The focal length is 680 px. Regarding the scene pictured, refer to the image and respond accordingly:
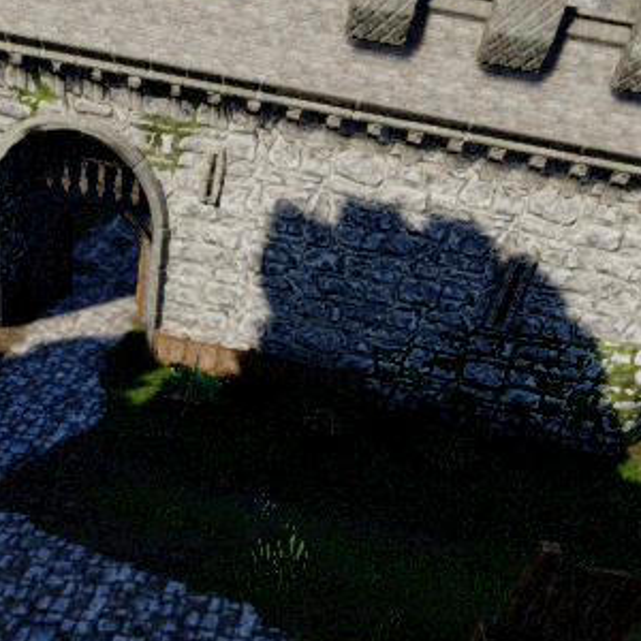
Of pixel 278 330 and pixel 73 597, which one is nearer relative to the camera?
pixel 73 597

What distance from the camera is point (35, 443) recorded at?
16.2 meters

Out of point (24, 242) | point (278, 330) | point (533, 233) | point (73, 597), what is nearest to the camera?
point (73, 597)

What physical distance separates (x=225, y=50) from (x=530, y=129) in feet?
24.2

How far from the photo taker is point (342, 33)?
16739 millimetres

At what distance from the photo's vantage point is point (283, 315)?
2026 centimetres

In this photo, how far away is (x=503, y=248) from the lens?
63.1 feet

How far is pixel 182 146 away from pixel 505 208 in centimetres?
845

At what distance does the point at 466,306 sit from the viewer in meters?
20.0

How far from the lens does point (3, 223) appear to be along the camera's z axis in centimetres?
2013

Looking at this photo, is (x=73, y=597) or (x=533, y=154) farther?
(x=533, y=154)

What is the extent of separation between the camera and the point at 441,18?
16.6 m

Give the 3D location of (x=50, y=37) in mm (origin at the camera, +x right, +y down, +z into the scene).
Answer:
(-6545, -6657, 16790)

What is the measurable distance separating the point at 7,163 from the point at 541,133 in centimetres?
1369

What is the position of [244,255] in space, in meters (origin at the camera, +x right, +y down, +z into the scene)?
(-2.22, -1.72, 19.50)

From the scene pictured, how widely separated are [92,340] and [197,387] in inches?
176

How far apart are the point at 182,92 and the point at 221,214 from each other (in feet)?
10.3

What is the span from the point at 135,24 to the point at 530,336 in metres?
13.1

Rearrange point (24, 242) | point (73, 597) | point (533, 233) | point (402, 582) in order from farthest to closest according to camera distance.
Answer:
point (24, 242)
point (533, 233)
point (402, 582)
point (73, 597)

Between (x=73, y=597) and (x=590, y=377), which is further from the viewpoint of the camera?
(x=590, y=377)

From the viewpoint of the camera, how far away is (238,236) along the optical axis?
19.3 meters

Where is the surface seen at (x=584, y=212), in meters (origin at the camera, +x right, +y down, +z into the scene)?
(6.49, -2.53, 18.79)

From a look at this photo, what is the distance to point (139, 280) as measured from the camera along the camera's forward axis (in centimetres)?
2331
